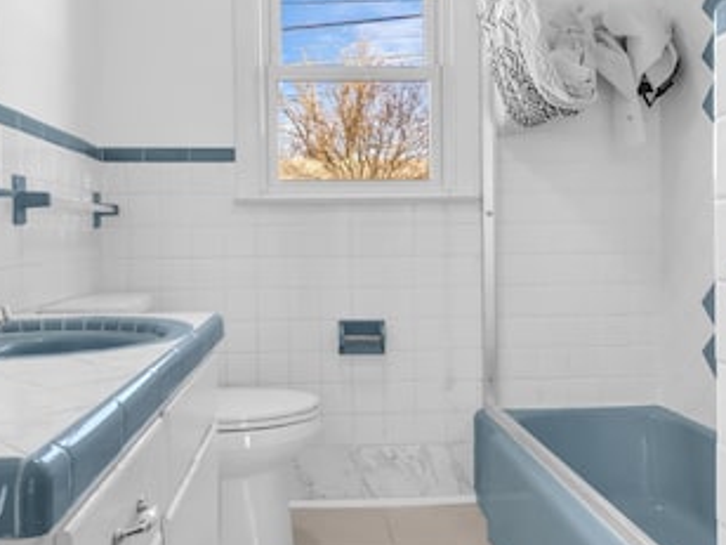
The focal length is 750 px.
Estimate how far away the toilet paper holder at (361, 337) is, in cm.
274.6
